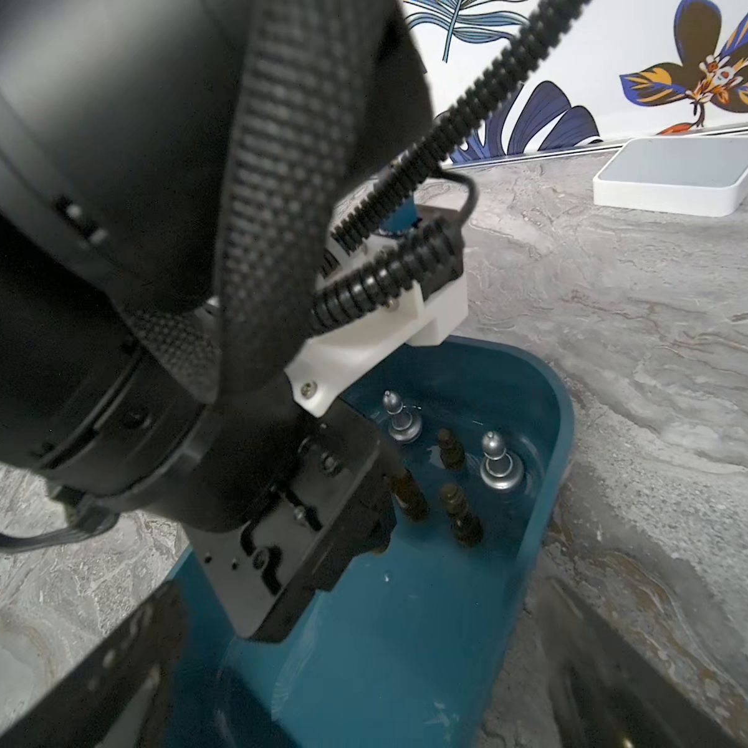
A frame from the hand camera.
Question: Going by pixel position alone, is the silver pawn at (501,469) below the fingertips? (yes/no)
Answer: no

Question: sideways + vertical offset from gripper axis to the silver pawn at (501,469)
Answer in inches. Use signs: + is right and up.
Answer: +3.1, -2.8

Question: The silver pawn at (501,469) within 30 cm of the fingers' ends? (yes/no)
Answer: yes

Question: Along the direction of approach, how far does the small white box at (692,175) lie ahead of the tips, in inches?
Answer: 11.8

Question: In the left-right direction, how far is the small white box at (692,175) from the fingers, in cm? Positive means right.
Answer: +25.8

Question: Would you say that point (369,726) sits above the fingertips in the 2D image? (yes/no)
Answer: no

